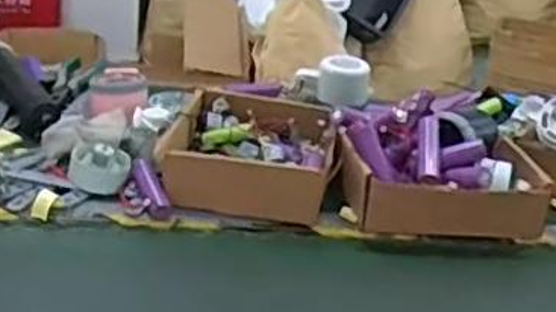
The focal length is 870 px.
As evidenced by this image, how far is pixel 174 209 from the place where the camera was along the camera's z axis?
0.756m

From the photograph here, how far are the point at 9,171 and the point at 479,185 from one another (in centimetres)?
40.9

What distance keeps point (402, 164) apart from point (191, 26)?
1.877 meters

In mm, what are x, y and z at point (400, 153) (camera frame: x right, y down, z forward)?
(108, -2, 781)

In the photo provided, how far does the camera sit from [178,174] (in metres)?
0.773

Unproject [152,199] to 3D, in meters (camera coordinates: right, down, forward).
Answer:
(-0.108, 0.037, 0.745)

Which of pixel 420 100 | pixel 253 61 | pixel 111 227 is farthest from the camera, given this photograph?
pixel 253 61

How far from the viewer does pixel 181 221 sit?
75.2 centimetres

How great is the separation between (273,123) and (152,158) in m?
0.150

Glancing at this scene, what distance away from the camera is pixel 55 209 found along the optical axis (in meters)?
0.742

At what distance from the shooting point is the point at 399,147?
0.782 metres

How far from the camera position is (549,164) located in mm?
809

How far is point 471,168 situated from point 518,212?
5.5 cm

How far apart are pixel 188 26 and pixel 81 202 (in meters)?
1.867

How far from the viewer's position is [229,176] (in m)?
0.775

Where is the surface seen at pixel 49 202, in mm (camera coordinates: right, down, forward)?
(-197, 40, 742)

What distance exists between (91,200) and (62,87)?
26.2 cm

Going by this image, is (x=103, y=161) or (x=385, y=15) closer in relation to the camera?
(x=103, y=161)

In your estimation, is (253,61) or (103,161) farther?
(253,61)

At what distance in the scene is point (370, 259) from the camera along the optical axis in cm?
68.9

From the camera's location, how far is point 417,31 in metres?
2.924

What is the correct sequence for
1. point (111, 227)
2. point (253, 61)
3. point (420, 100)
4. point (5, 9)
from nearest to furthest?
point (111, 227) → point (420, 100) → point (253, 61) → point (5, 9)
